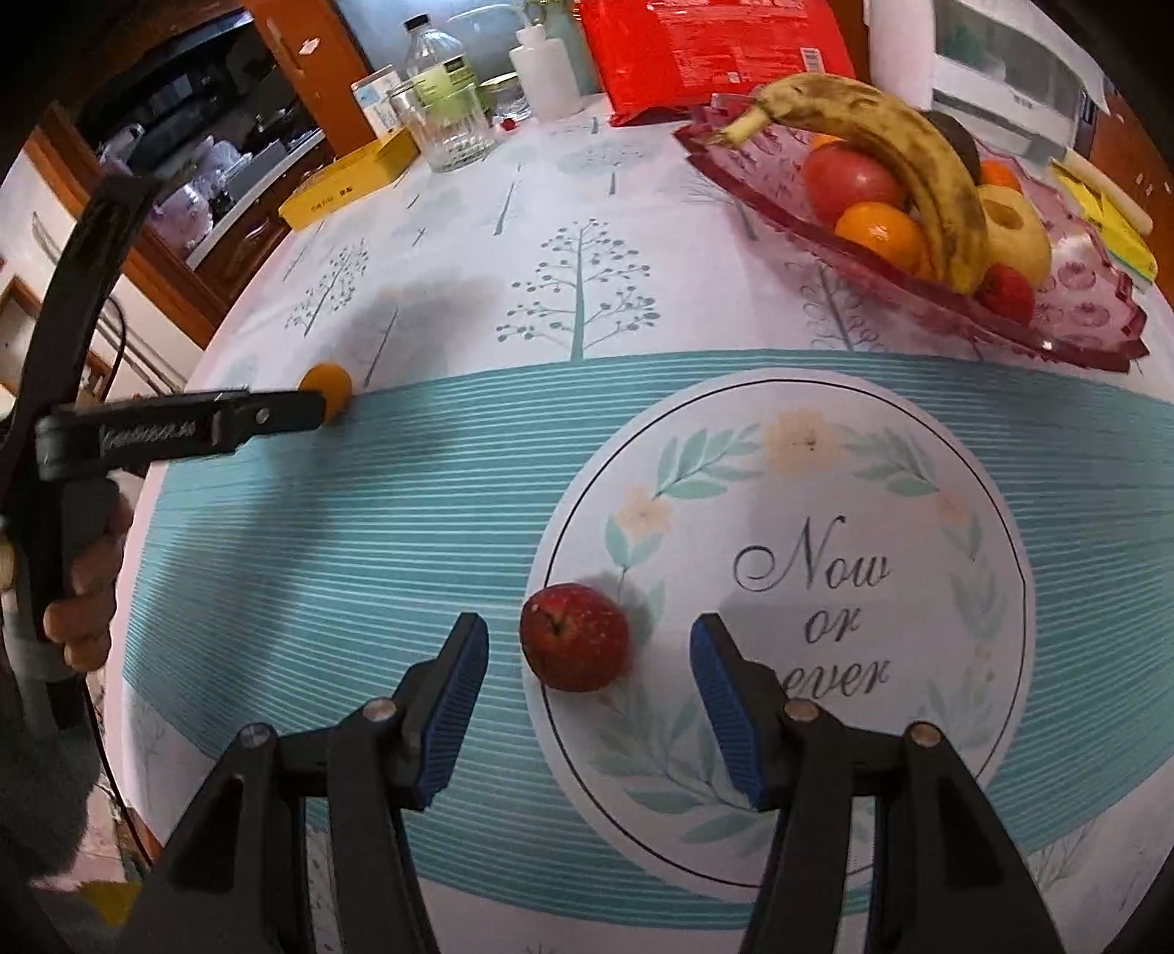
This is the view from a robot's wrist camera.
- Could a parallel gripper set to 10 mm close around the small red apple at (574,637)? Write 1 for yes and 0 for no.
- 0
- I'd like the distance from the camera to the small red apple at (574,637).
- Maybe 0.124 m.
